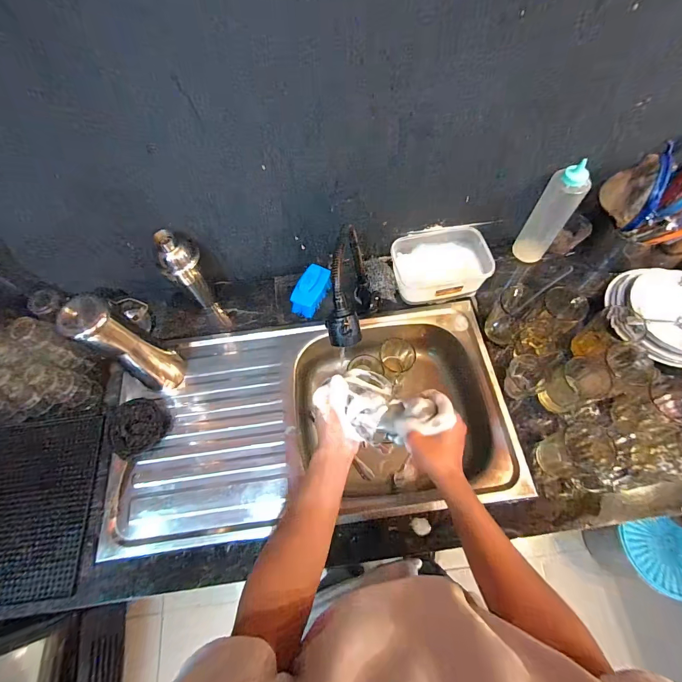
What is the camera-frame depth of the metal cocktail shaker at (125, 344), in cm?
63.0
